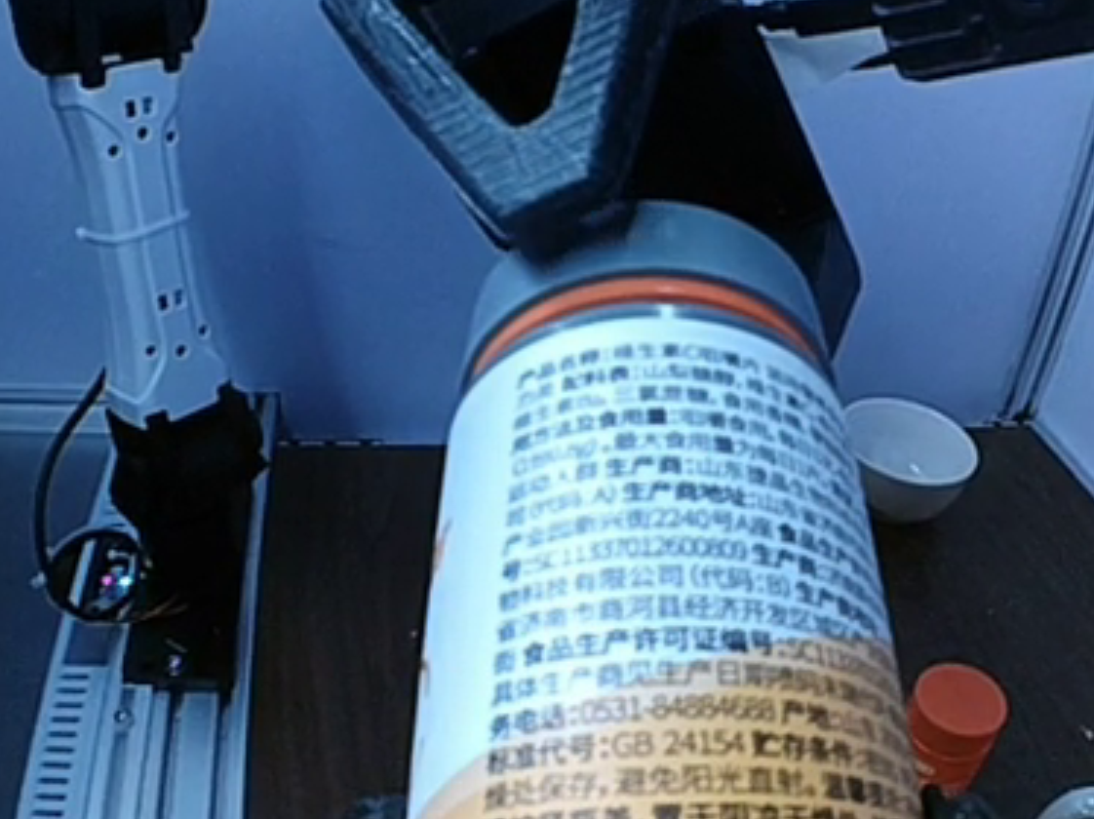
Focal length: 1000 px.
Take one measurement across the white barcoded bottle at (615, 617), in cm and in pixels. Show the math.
Actual size ≈ 4.5 cm
Opposite edges: (428, 617), (884, 617)
Size in pixels = 884 − 428 = 456 px
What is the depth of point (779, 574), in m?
0.09
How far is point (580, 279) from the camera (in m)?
0.12
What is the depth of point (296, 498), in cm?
68.8
